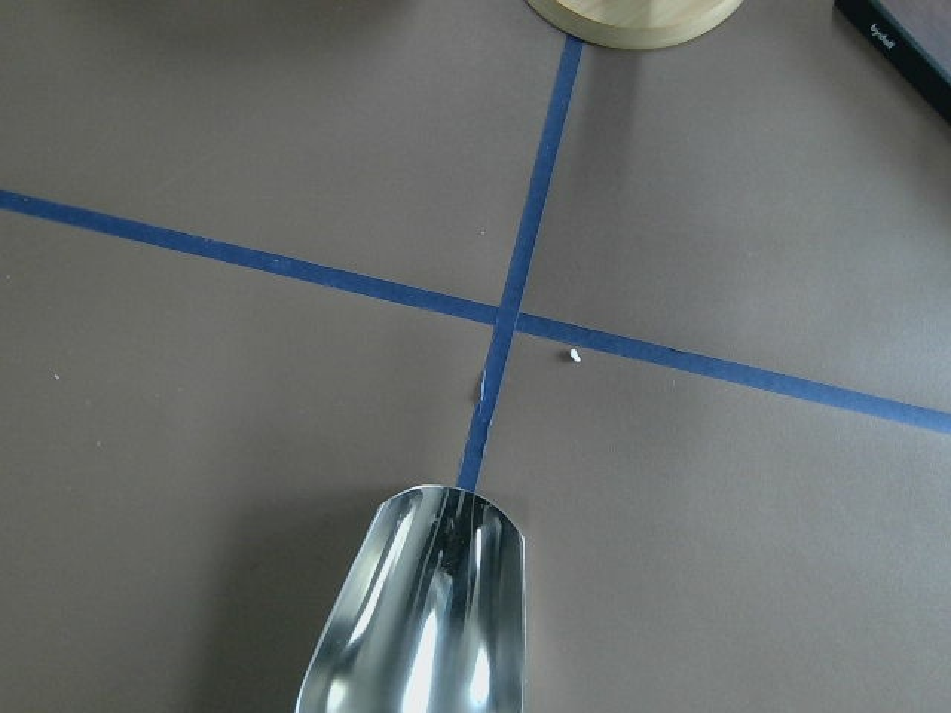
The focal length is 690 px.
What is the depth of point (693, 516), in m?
0.341
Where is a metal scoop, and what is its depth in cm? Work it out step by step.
Location: (424, 632)
Endpoints: (338, 599), (523, 599)
Size in pixels = 523 - 338 = 185 px
Physical size ≈ 8.7 cm
Depth = focal length · physical size / size in pixels = 690 · 8.7 / 185 = 32.4 cm
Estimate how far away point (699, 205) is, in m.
0.359
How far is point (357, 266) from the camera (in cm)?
35.5
